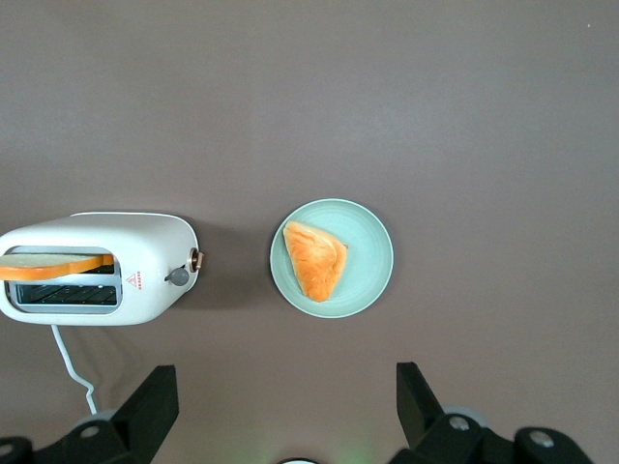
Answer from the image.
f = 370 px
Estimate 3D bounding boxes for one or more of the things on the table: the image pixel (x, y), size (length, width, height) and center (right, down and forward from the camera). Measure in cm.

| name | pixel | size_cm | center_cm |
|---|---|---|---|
| light green plate | [368, 269] | [19.5, 19.3, 1.6] | [3.7, 4.4, 61.4] |

